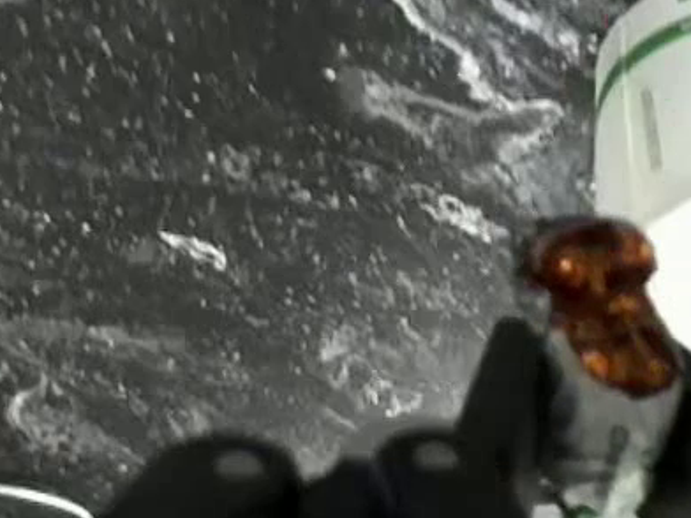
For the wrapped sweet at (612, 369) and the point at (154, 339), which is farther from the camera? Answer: the point at (154, 339)
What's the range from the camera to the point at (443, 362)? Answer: 0.453 meters
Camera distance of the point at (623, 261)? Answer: 0.159 meters
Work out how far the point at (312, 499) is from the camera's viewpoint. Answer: 0.120 meters
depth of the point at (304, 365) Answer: 0.457 meters
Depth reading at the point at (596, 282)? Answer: 0.157 meters
